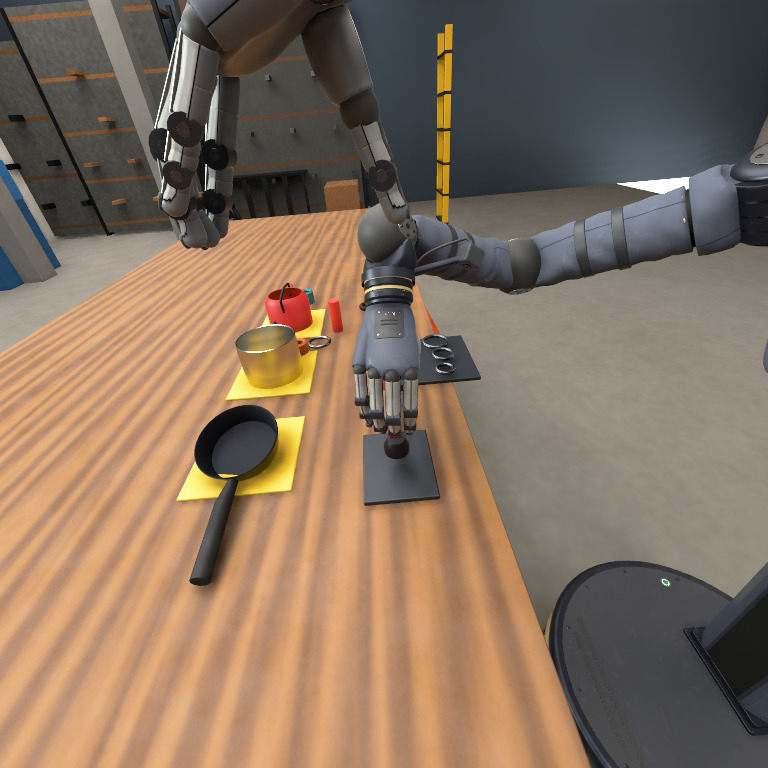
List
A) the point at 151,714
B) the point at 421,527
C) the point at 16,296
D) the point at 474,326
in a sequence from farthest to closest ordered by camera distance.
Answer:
the point at 16,296, the point at 474,326, the point at 421,527, the point at 151,714

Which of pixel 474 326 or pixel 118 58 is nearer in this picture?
pixel 474 326

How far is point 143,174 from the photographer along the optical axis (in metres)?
6.12

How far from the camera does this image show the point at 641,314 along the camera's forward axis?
8.808 feet

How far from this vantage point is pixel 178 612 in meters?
0.40

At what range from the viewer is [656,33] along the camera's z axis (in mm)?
5926

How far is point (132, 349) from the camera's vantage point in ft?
3.01

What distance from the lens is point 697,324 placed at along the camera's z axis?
250.8 centimetres

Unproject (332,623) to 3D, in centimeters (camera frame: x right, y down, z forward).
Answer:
(-5.2, 24.1, 37.5)

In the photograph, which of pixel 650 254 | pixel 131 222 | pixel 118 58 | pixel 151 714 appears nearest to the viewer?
pixel 151 714

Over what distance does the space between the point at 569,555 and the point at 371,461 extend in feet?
3.59

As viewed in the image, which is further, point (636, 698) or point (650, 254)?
point (636, 698)

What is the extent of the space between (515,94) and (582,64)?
110.6 cm

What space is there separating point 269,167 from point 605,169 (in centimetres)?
611.6

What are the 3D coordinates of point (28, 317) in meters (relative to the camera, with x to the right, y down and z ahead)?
(-3.390, -0.634, 3.554)

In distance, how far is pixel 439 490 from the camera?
0.50m

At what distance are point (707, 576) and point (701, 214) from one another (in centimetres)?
126.8

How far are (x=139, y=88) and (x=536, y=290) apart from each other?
18.582 ft

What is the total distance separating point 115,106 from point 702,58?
9.37 m

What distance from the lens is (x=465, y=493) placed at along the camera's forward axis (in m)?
0.49

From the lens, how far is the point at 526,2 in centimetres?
564.6

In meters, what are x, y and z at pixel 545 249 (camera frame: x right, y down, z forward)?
(0.265, -0.221, 0.611)

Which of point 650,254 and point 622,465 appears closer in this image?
point 650,254
